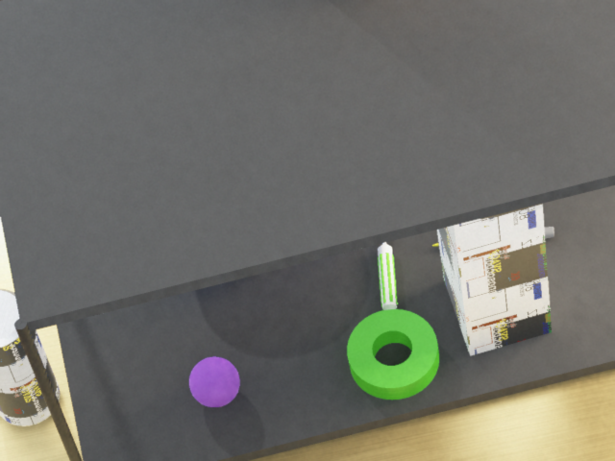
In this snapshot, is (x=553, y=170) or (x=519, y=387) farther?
(x=519, y=387)

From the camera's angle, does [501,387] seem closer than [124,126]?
No

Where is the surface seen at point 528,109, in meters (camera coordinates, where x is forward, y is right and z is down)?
(1.883, 0.158, -0.086)

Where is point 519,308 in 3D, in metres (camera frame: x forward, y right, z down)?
(2.041, 0.164, 0.061)

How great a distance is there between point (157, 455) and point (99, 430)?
0.175ft

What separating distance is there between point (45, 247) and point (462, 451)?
0.39 m

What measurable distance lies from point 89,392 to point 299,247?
0.33 meters

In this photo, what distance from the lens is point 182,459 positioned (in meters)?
2.06

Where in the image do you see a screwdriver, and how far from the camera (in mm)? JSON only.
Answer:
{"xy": [386, 278], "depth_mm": 2116}

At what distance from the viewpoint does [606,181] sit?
1.85 metres

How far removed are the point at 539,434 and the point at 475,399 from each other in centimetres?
5.8

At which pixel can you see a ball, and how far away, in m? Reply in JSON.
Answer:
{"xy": [214, 381], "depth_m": 2.053}

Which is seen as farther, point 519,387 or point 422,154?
point 519,387

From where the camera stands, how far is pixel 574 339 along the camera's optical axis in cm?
207.9

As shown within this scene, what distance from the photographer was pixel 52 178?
6.230 ft

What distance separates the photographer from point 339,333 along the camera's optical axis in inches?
82.94

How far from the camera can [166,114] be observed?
1917 millimetres

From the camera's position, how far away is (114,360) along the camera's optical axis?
6.947ft

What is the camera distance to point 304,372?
2092 millimetres
